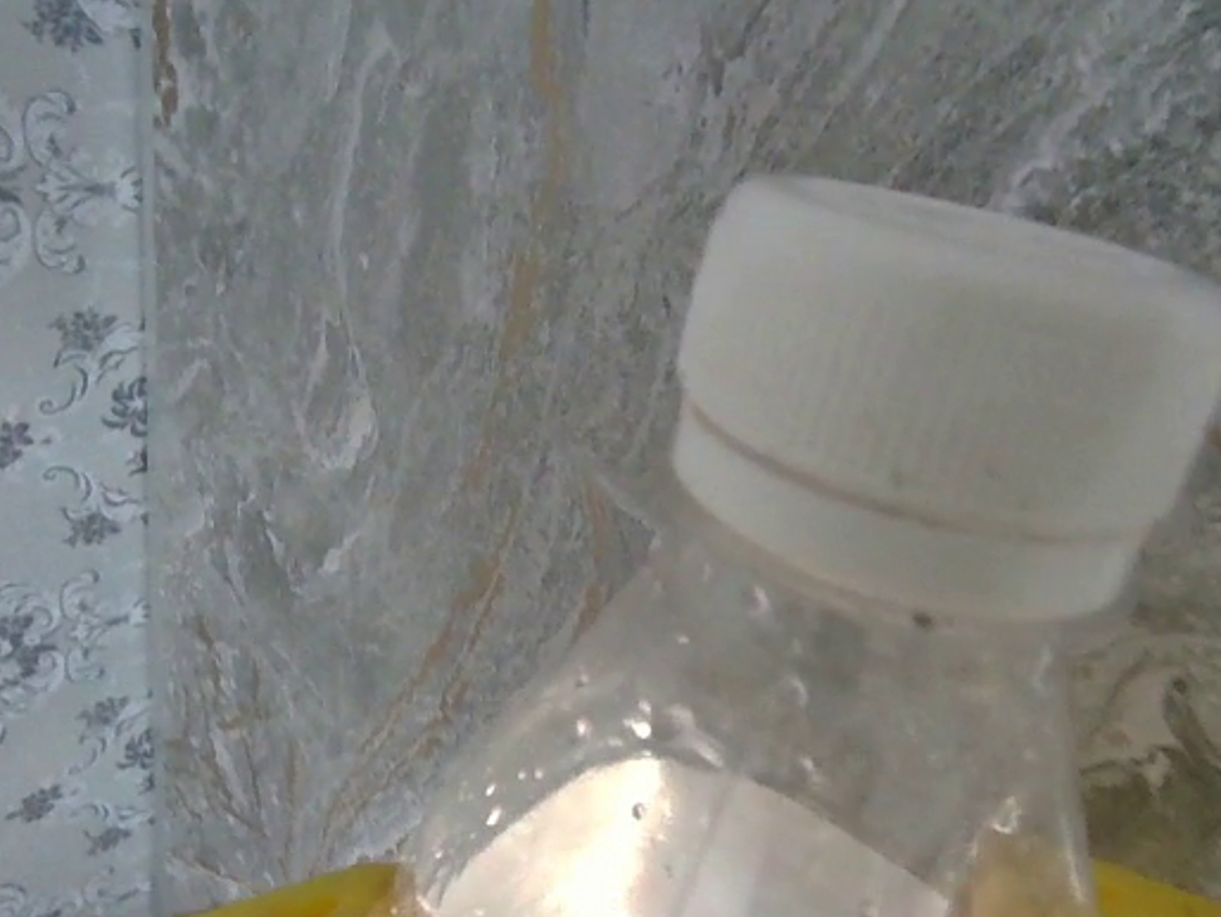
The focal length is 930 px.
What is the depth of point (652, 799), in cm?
8.1
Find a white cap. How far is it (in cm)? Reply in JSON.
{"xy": [946, 407], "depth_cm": 7.5}
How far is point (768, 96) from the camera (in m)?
0.095
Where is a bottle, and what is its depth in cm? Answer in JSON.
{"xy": [756, 863], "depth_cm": 7.7}
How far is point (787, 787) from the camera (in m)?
0.081
